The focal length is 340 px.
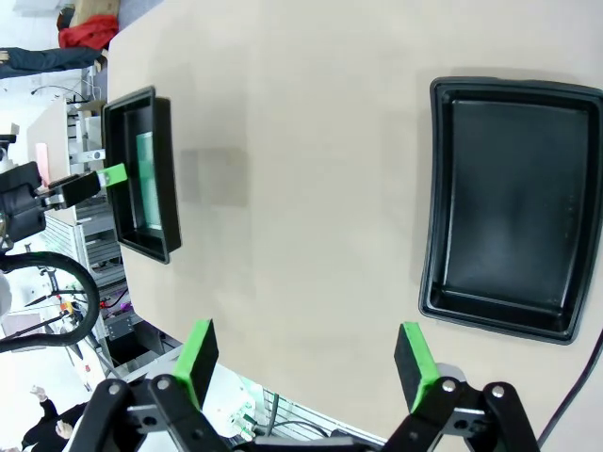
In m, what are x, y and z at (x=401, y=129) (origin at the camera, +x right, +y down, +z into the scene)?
(0.086, -0.091, 0.270)

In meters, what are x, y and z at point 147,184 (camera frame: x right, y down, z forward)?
(-0.195, -0.065, 0.394)

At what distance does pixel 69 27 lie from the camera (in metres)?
1.829

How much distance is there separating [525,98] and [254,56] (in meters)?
0.279

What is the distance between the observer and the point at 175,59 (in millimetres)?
417

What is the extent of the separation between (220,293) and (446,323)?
1.015ft

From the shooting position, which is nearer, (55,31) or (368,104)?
(368,104)

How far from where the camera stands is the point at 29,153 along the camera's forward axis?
1693 millimetres

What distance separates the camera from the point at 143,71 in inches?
18.51

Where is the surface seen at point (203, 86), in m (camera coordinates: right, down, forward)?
(-0.126, -0.194, 0.395)

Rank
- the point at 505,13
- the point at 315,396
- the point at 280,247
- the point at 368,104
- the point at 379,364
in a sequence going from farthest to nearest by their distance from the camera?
1. the point at 315,396
2. the point at 280,247
3. the point at 379,364
4. the point at 368,104
5. the point at 505,13

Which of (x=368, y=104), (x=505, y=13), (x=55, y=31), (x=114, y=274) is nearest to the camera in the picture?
(x=505, y=13)

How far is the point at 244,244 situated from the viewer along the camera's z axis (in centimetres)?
41.5

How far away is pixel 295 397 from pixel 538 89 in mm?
450

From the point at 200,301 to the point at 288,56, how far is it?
0.378 meters

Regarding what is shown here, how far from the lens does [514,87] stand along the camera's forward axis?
18.3cm

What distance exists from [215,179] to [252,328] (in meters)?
0.206

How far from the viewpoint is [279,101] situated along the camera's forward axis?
335 millimetres

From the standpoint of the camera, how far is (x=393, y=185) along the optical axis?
288 mm

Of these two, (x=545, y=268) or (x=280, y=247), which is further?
(x=280, y=247)

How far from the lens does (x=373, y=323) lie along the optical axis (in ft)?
1.094

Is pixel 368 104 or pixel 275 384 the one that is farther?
pixel 275 384

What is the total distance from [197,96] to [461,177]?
33.9cm
